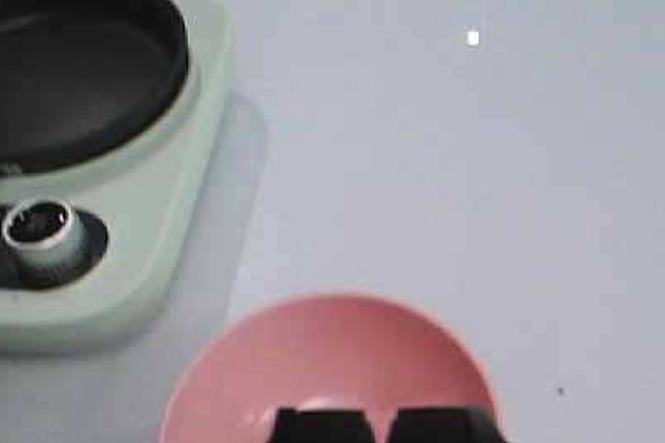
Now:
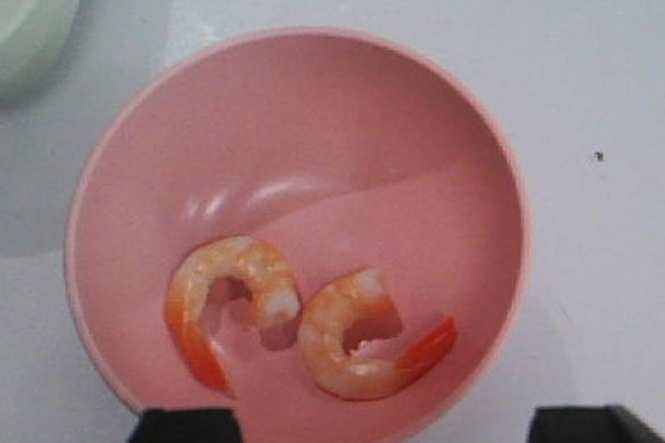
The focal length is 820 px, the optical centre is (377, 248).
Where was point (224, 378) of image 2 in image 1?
out of view
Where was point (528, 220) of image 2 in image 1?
[496, 425]
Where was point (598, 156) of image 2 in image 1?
[560, 391]
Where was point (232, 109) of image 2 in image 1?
[281, 349]
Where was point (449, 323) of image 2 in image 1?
out of view
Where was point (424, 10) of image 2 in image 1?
[422, 284]
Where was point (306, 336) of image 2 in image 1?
out of view
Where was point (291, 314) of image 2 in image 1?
out of view
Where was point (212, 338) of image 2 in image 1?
out of view
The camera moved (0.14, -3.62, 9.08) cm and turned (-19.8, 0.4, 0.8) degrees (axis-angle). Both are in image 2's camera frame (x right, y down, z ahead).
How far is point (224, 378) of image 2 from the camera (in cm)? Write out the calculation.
Same point in image 1: out of view, so can't triangulate
Depth by eye ≈ 26.3 cm
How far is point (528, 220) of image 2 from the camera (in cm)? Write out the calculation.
Same point in image 1: (496, 425)
Lens distortion: small
Without the rotation = (496, 425) rotated by (19.8, -0.4, -0.8) degrees = (489, 137)
Shift in y = 137 - 220 = -83 px
Pixels from centre = 137 - 248 = -111 px
Depth = (focal length * move down - pixels from centre * move ahead) / shift = (820 * (-3.62) - (-111) * 9.08) / (-83) = (-2968.4 - (-1007.88)) / (-83) = -1960.52 / (-83) = 23.6 cm
